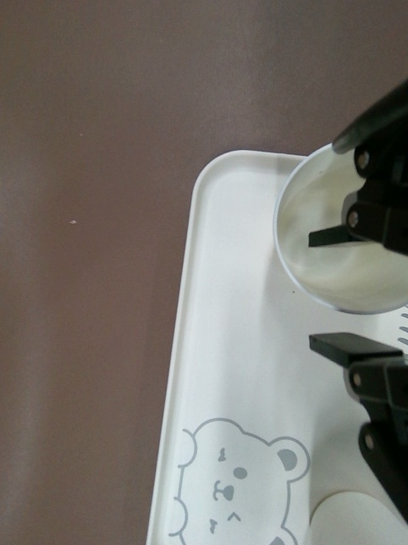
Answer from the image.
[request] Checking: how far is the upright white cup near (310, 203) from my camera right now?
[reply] 20.6 cm
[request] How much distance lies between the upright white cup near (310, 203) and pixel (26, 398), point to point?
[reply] 25.0 cm
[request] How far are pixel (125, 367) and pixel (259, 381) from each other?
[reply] 9.7 cm
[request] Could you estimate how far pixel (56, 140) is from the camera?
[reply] 24.6 cm
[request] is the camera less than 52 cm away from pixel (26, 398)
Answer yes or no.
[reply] yes
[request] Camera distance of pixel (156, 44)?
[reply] 23.7 cm
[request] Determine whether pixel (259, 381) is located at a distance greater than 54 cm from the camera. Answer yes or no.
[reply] no
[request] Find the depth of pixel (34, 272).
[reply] 24.9 cm
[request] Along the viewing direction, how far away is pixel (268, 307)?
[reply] 22.5 cm
